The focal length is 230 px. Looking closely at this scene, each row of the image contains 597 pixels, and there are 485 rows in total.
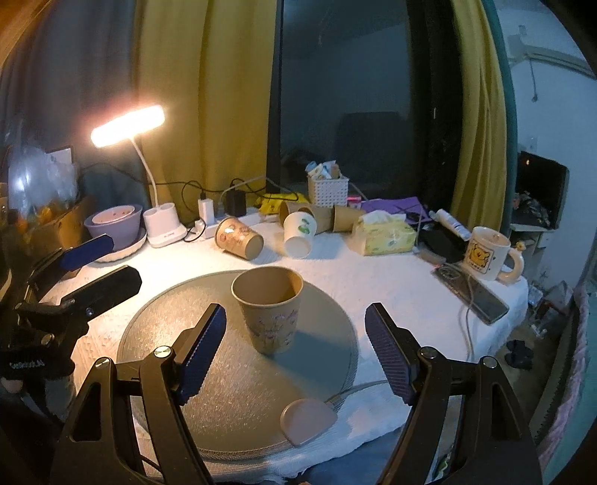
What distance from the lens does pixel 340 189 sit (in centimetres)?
60.1

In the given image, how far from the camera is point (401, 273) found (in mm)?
393

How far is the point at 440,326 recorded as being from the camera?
0.880 feet

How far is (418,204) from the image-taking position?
0.62 meters

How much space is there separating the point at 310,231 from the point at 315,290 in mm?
136

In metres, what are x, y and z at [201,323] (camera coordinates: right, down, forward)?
(-0.043, 0.035, 0.093)

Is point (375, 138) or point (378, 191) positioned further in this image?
point (378, 191)

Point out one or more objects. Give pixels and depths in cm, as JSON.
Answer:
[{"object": "lit desk lamp", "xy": [129, 125], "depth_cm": 30.2}, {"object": "pink disc", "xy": [306, 420], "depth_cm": 16.4}, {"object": "round grey mat", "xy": [224, 384], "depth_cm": 20.1}, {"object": "brown paper cup", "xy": [269, 309], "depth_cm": 20.2}]

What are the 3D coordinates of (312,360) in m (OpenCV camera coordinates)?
(0.018, 0.131, 0.236)

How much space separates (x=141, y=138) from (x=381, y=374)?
63.3 centimetres

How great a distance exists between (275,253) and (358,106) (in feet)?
2.40

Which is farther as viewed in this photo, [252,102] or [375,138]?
[375,138]

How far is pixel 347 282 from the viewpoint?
1.239 ft

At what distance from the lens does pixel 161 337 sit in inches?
9.83

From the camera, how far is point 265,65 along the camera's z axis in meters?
0.43

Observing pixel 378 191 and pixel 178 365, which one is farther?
pixel 378 191

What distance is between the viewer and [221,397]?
0.19 metres

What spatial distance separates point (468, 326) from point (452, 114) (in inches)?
39.48
